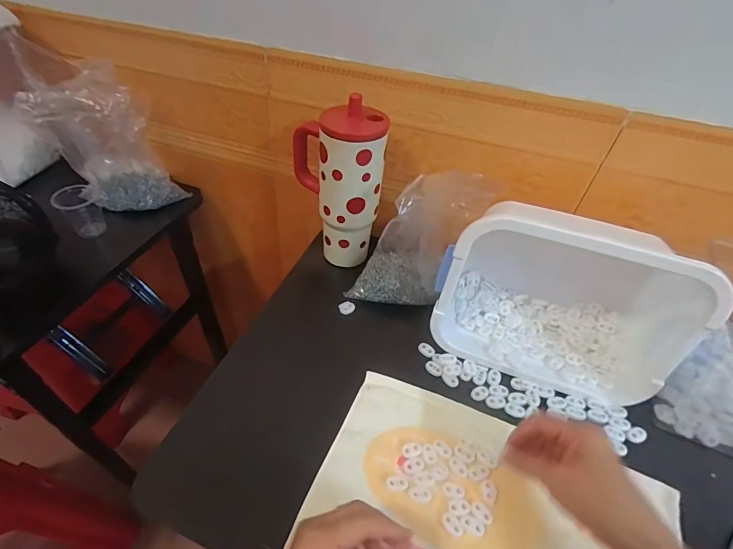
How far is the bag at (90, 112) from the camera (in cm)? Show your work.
Opposite edges: (16, 33), (144, 211)
True size ≈ 36.0 cm
Size in pixels = √((144 - 16)² + (211 - 33)²) = 219 px
Focal length ≈ 390 px
Depth = focal length × true size / size in pixels = 390 × 36.0 / 219 = 64.1 cm
